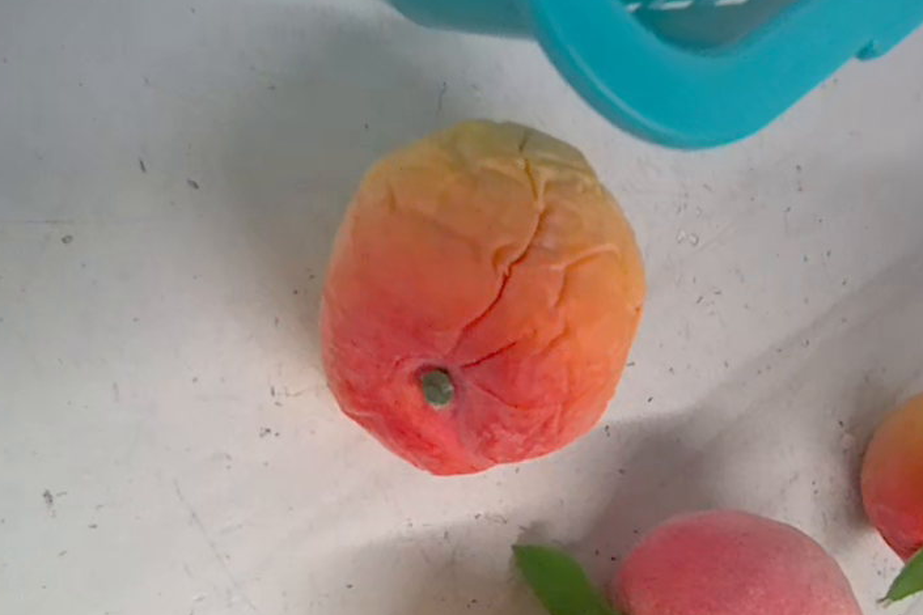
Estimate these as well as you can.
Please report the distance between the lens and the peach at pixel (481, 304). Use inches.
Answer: roughly 6.5 inches
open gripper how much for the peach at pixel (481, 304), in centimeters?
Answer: roughly 6.1 centimeters
